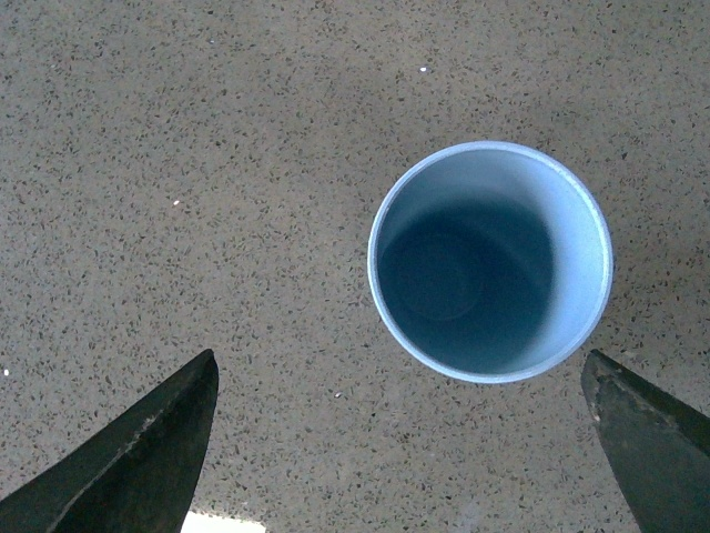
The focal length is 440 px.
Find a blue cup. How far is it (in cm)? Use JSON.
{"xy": [489, 297], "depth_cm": 23.5}
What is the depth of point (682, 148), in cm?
25.1
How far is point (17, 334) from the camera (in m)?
0.248
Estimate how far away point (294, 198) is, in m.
0.253
